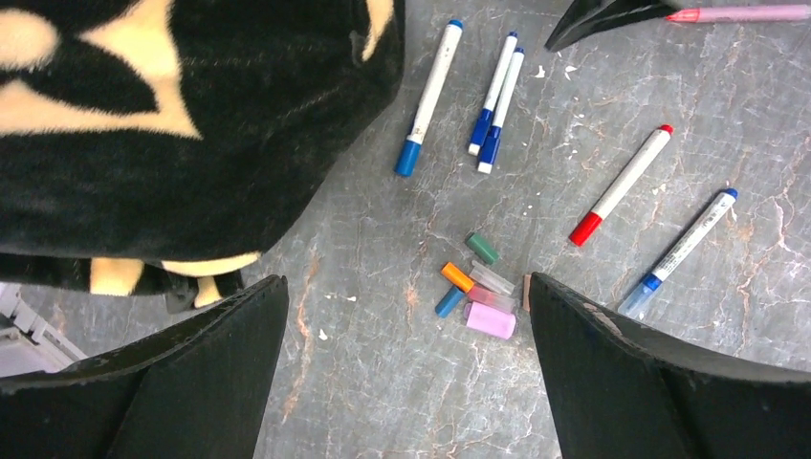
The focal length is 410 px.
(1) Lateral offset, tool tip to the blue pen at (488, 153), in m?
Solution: 0.070 to the right
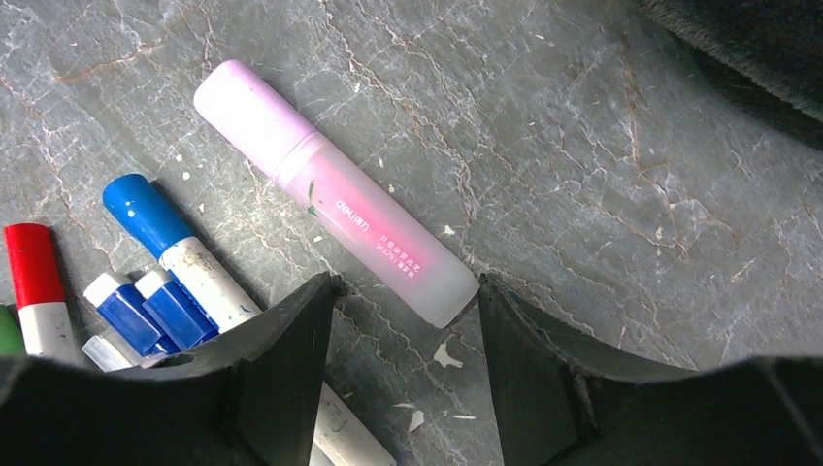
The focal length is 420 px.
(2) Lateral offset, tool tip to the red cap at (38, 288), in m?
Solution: 0.127 to the left
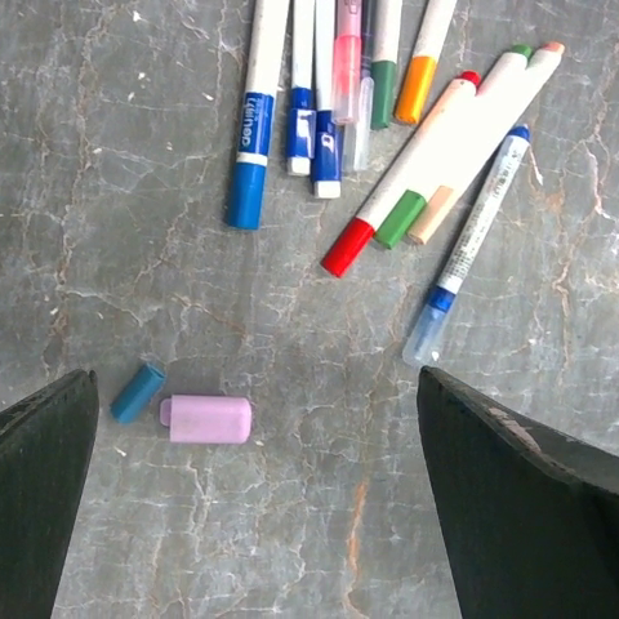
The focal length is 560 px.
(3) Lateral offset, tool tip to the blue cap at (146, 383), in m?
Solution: 0.054 to the left
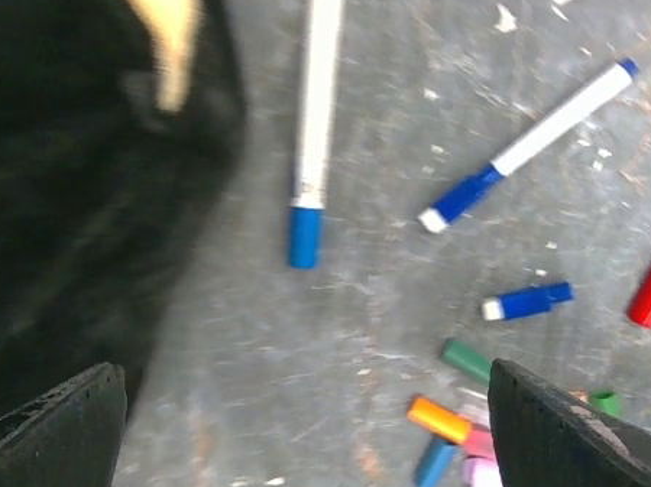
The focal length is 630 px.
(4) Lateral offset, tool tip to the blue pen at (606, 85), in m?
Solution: 0.135 to the right
